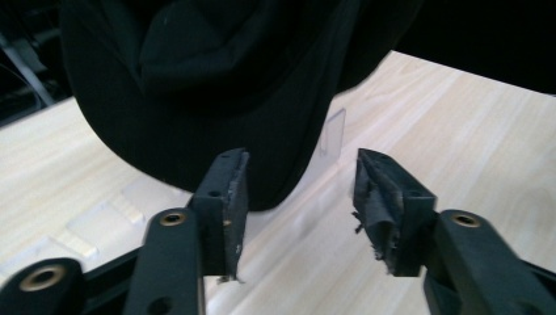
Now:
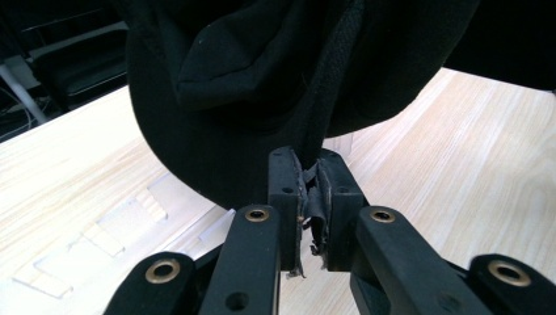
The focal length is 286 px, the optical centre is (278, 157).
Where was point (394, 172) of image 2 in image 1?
hidden
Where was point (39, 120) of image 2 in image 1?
[48, 103]
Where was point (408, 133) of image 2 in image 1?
[403, 137]
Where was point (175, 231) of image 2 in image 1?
hidden
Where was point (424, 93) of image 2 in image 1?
[425, 94]
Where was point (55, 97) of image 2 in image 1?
[59, 82]
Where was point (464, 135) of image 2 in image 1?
[463, 142]
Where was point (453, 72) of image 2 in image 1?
[458, 72]
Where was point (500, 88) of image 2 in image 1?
[506, 91]
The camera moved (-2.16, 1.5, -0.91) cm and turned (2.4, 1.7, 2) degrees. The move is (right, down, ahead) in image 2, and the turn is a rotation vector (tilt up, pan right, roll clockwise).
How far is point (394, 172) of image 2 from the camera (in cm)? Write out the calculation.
Same point in image 1: hidden, so can't triangulate
Depth ≈ 29.2 cm
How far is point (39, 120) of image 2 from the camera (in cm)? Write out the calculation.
Same point in image 1: (48, 103)
Lens distortion: small
Without the rotation = (48, 103) rotated by (-2.4, -1.7, -2) degrees = (34, 122)
Parallax in x = 34 - 39 = -5 px, too small to triangulate
Depth ≈ 151.3 cm
